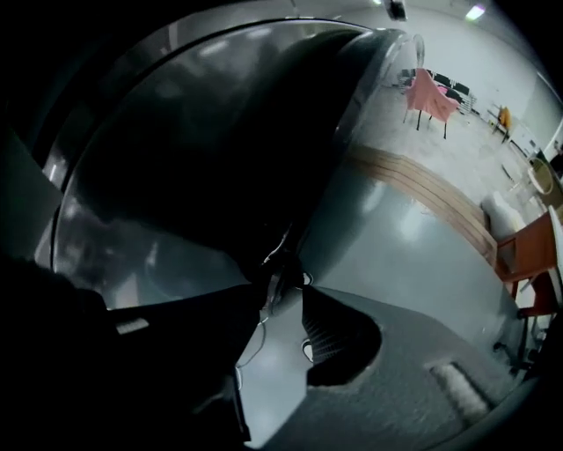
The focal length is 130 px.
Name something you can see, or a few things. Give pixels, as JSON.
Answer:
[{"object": "door", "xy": [194, 151]}]

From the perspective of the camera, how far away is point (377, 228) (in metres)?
0.60
